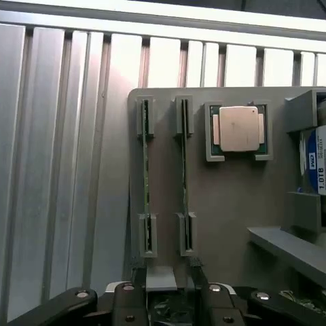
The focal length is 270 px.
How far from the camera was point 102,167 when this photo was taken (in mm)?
293

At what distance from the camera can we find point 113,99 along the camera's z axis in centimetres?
29.8

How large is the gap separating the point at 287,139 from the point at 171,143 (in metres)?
0.102

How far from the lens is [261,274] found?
0.759ft

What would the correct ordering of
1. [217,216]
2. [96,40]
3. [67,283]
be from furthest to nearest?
[96,40], [67,283], [217,216]

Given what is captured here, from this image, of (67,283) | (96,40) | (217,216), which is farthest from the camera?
(96,40)

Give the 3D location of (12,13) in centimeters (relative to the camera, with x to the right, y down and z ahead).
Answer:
(-16.8, -16.7, 29.1)

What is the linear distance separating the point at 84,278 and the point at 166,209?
0.443ft

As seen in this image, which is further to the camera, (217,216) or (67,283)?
(67,283)

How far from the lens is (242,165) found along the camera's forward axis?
0.233 m

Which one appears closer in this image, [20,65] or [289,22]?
[20,65]

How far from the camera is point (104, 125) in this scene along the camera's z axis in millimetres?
297

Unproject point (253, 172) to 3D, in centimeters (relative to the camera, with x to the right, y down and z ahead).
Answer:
(7.8, 0.9, 23.3)

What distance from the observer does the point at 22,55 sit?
295mm

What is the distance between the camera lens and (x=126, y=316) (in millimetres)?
83

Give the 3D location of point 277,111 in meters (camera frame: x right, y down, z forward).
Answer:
(0.100, -0.045, 0.237)

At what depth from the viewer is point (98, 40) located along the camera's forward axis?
301 mm

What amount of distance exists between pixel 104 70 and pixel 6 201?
0.598 feet

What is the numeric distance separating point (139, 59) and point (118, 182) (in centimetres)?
14.1

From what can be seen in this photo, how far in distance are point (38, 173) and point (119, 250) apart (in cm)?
12.3

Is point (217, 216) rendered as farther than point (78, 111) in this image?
No

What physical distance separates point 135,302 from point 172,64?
267mm

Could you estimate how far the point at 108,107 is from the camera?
0.298 m
